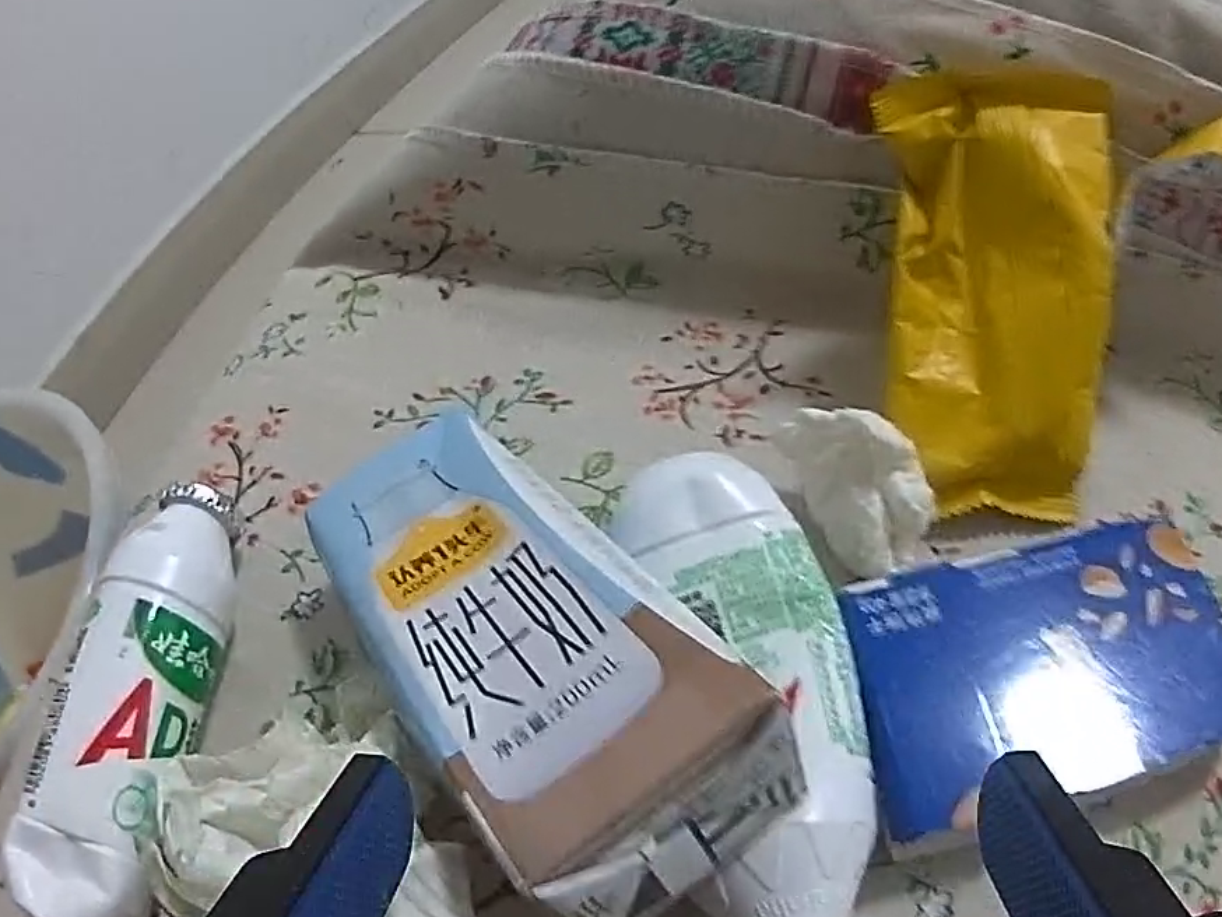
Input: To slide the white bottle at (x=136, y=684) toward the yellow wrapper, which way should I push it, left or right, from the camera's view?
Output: right
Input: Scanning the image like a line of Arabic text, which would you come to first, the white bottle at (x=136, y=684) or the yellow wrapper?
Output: the yellow wrapper
